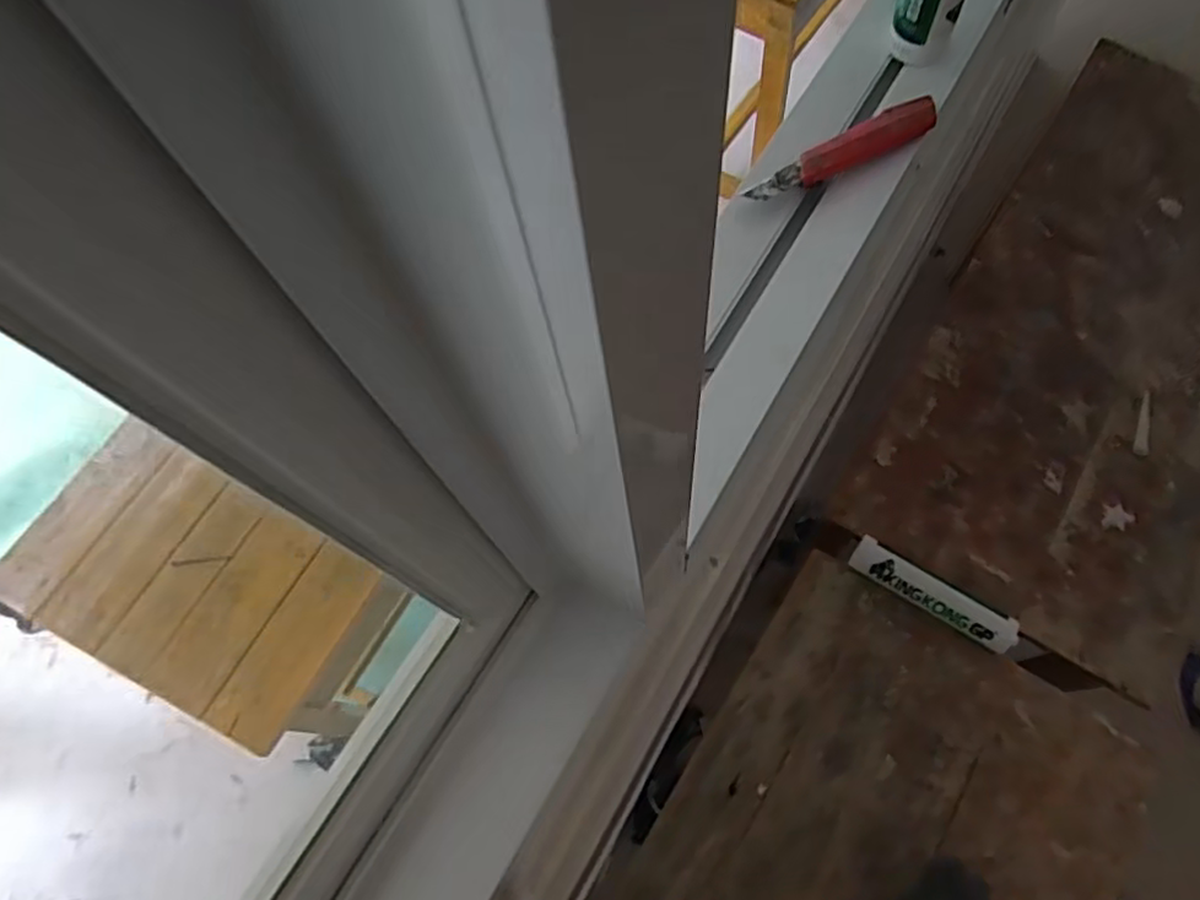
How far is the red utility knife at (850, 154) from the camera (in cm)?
53.9
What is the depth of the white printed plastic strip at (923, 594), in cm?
93.0
